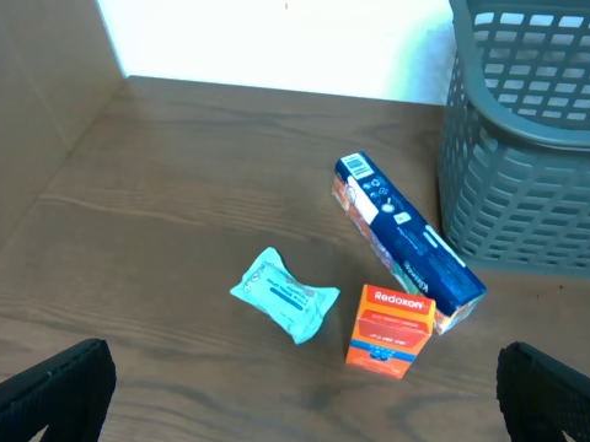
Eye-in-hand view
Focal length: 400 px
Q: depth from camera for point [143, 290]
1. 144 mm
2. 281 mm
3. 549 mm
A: 3
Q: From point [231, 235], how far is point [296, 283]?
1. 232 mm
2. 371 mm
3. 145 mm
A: 3
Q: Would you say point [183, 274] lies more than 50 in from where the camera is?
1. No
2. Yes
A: 1
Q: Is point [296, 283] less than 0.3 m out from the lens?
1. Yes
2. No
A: 2
